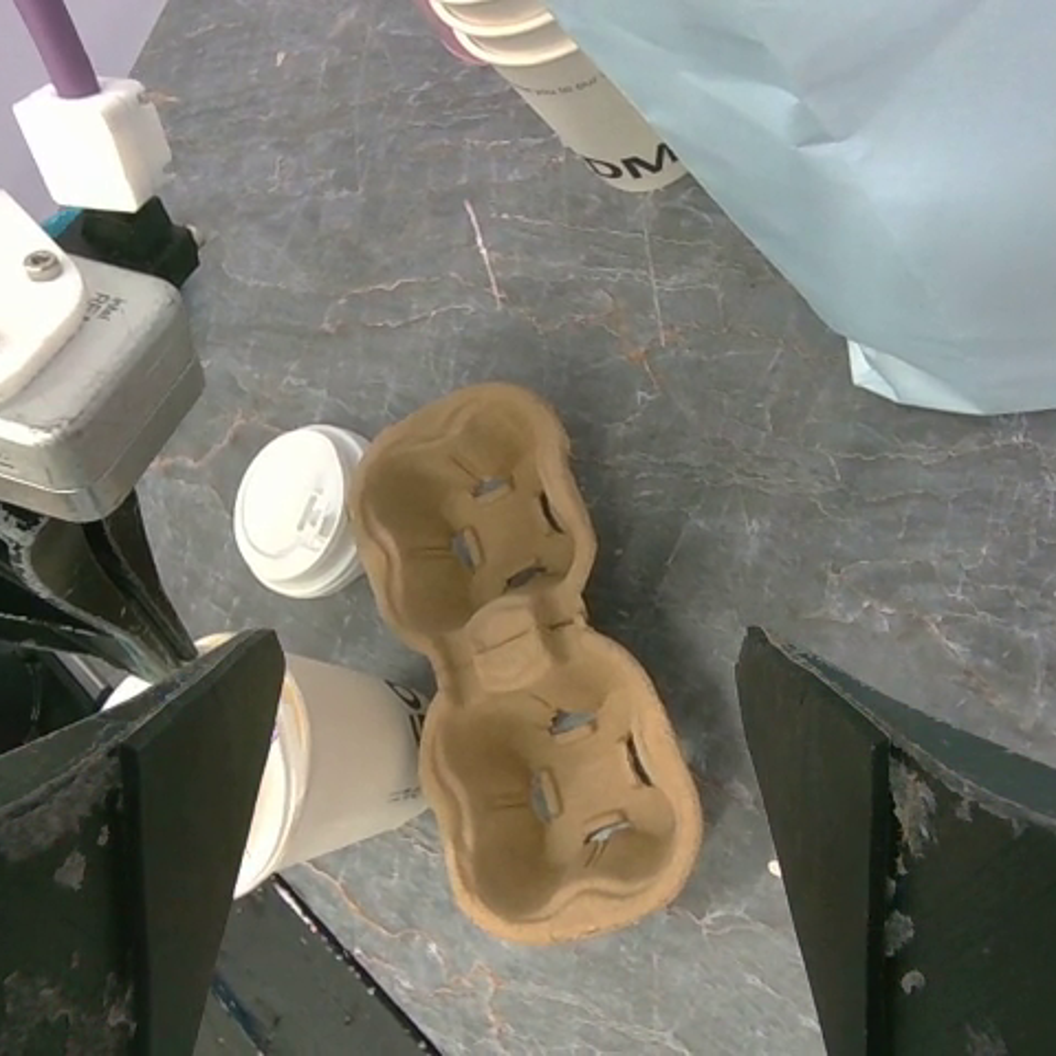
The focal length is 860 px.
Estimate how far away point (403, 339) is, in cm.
44.4
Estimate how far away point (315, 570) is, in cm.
41.5
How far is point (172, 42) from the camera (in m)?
0.597
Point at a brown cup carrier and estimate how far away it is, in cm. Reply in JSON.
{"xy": [555, 779], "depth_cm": 35.6}
